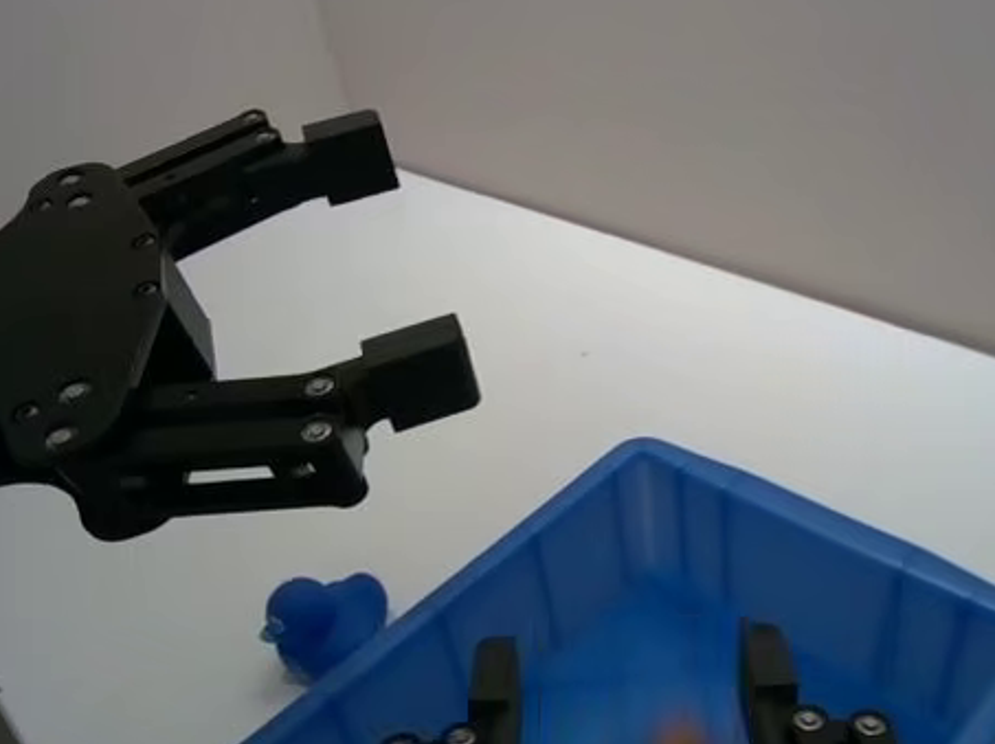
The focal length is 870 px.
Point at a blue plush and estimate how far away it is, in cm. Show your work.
Position in the image: (319, 622)
Edges: (277, 649), (372, 575)
Size in the image = sqrt((372 - 277)^2 + (649 - 575)^2) = 120 px
Physical size ≈ 4.9 cm
Depth = focal length * physical size / size in the image = 870 * 4.9 / 120 = 35.5 cm
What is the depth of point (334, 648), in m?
0.357
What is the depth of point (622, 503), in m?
0.365
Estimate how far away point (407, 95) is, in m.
0.767
